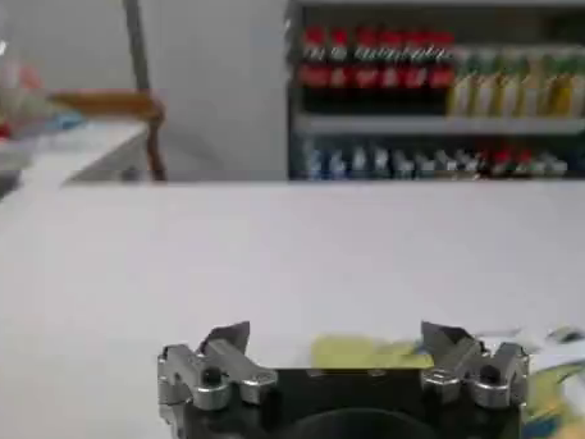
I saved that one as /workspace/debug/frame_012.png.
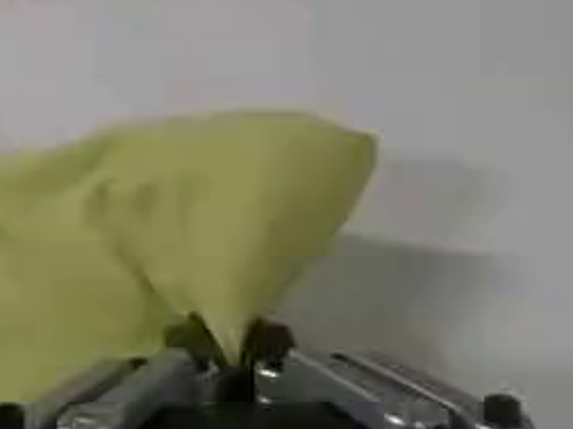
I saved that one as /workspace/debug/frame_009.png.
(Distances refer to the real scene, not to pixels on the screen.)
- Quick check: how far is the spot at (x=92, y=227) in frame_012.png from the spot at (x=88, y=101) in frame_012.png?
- ~1.28 m
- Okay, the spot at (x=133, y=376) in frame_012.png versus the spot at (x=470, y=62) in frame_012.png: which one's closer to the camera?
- The spot at (x=133, y=376) in frame_012.png.
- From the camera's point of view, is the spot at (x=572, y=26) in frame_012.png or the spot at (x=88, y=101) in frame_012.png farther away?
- It's the spot at (x=88, y=101) in frame_012.png.
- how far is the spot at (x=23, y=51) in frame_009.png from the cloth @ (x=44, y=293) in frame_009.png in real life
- Just about 0.26 m.
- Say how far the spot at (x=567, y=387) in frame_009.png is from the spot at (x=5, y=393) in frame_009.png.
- Just about 0.17 m.
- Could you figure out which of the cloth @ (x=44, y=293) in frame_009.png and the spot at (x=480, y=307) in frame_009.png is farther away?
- I think the cloth @ (x=44, y=293) in frame_009.png.
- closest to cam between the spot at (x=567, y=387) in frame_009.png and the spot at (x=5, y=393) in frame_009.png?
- Should be the spot at (x=567, y=387) in frame_009.png.
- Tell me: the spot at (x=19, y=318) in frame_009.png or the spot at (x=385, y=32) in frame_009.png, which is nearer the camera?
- It's the spot at (x=19, y=318) in frame_009.png.
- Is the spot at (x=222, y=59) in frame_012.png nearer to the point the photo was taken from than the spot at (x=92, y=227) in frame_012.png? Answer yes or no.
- no
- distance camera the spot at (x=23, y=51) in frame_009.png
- 0.48 m, roughly.
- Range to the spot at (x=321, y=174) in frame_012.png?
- Roughly 1.36 m.
